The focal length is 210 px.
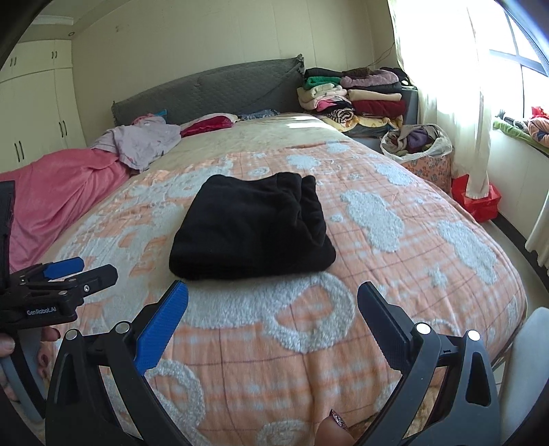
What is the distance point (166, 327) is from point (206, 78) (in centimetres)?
230.4

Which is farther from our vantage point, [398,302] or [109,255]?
[109,255]

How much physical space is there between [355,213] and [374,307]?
0.266m

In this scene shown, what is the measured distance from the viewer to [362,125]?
56.55 inches

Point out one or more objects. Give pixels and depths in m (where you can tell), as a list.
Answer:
- red box (478, 203)
- laundry basket (422, 148): 1.111 m
- pink cover (58, 196)
- grey headboard (213, 89): 1.734 m
- lilac garment (144, 141): 0.969 m

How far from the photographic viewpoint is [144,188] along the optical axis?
59.7 centimetres

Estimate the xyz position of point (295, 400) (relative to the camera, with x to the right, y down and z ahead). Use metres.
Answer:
(0.020, 0.158, 0.140)

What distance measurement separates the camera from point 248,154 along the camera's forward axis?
2.367 ft

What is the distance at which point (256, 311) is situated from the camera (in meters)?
0.215

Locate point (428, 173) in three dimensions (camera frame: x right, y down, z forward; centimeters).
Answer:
(105.1, -35.1, 110.6)

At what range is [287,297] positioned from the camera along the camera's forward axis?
22.5 cm

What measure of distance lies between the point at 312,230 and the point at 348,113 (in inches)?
61.97

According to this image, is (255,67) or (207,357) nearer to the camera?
(207,357)

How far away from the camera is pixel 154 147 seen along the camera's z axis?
3.169 ft

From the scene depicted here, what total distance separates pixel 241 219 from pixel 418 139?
146.4 cm

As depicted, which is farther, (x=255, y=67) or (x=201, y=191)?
(x=255, y=67)

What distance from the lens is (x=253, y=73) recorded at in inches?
66.76

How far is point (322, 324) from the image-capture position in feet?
0.630
